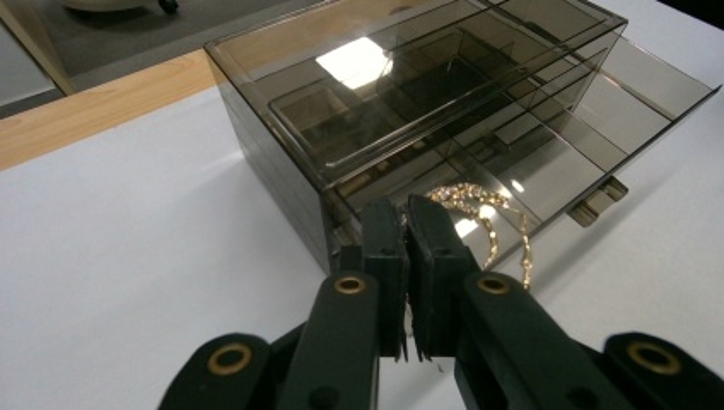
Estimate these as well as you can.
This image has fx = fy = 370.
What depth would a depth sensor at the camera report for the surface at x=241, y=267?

24.9 centimetres

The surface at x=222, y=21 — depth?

148.0 centimetres

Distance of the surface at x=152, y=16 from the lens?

148.8 centimetres

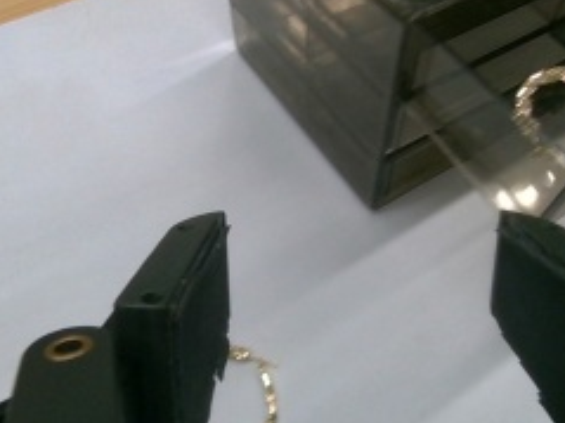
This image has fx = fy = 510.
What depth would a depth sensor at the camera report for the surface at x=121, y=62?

29.9 centimetres

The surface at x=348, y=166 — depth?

23.5 centimetres

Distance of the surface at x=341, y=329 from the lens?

20.9 centimetres

